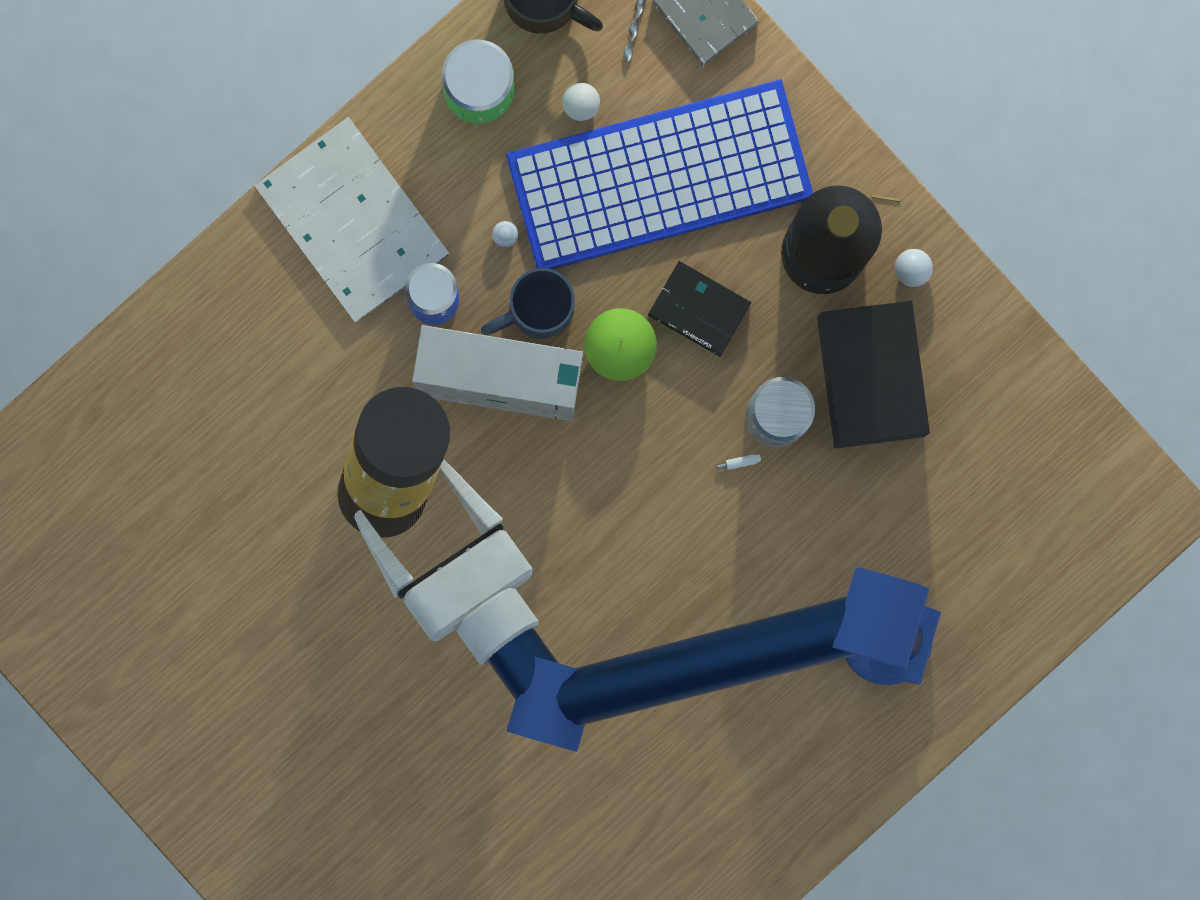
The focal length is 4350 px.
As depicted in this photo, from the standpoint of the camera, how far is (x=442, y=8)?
5517 mm

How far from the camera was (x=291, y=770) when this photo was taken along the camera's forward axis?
14.898 ft

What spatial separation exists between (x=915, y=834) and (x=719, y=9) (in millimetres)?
1335

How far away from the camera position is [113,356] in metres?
4.562

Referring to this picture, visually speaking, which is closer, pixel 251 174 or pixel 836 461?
pixel 836 461

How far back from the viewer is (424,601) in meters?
4.188

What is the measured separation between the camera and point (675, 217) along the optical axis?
14.967 feet

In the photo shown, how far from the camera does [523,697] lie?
4178 millimetres

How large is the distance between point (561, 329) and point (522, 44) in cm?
31.0

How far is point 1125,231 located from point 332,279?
135.0 cm

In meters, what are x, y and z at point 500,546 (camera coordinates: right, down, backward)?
(-0.096, 0.094, -4.213)

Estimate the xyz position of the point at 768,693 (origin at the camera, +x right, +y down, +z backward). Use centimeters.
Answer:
(17.6, 25.5, -455.3)

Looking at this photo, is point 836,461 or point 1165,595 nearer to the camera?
point 836,461

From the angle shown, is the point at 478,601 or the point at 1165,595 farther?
the point at 1165,595

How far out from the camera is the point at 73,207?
549.6cm

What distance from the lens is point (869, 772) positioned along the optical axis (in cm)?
454.9

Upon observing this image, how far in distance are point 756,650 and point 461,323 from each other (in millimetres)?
678

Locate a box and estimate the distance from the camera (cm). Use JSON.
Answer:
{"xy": [497, 373], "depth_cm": 435.8}

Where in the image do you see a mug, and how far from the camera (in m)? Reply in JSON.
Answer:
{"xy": [549, 15], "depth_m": 4.585}
